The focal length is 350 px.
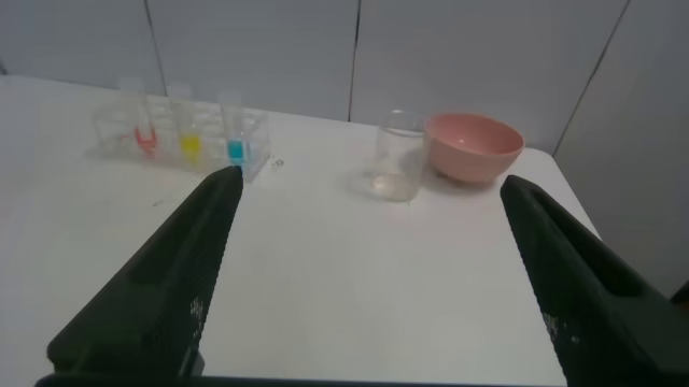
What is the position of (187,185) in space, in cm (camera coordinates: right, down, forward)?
(-21.9, -1.7, 49.5)

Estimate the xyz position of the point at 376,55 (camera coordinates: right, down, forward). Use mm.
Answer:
(61, -252, 617)

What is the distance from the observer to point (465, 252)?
424 millimetres

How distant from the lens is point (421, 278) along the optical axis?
38.6 centimetres

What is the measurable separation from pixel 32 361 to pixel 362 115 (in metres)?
0.58

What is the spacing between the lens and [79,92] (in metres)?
0.73

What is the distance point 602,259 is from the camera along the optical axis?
3.23 inches

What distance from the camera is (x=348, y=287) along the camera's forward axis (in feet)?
1.22

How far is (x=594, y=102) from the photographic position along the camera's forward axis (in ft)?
1.96

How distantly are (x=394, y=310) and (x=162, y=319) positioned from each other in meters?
0.31

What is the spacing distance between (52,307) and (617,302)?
1.411ft

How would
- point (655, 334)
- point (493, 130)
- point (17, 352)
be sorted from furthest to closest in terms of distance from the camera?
point (493, 130) → point (17, 352) → point (655, 334)

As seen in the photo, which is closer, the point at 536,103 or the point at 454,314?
the point at 454,314

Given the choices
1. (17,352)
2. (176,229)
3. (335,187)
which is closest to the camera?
(176,229)

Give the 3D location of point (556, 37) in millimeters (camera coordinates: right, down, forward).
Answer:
(342, -256, 552)

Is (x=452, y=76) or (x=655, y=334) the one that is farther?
(x=452, y=76)

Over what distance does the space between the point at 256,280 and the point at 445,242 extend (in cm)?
23.0

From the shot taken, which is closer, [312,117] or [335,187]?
[335,187]

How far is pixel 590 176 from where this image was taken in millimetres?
679

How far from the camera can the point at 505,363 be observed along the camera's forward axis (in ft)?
1.02

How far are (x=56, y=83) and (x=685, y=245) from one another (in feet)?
4.59

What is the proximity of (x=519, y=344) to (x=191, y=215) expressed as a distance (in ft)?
1.12

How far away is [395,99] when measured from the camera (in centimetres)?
65.9
